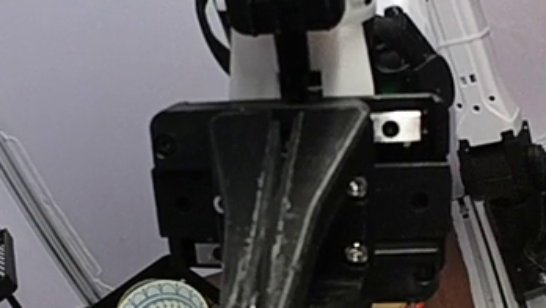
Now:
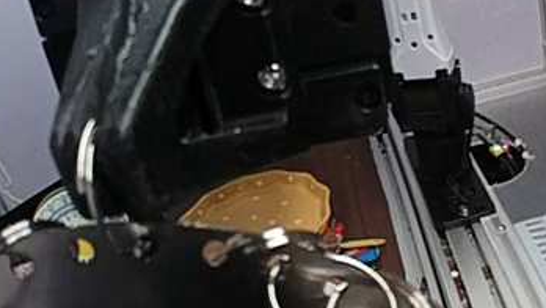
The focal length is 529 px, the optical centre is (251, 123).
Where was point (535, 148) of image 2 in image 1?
out of view
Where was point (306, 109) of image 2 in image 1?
moved
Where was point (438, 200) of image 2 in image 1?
[518, 267]
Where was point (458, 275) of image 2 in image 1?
out of view
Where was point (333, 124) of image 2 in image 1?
moved
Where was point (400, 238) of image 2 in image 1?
out of view
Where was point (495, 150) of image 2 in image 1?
out of view
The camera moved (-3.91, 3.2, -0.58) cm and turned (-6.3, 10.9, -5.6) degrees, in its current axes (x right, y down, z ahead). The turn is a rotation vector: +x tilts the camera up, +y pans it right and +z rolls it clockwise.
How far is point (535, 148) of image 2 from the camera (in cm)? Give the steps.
In image 1: out of view, so can't triangulate
Estimated depth ≈ 59.0 cm
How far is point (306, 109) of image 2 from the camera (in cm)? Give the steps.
In image 1: it moved, so can't triangulate
Estimated depth ≈ 13.9 cm
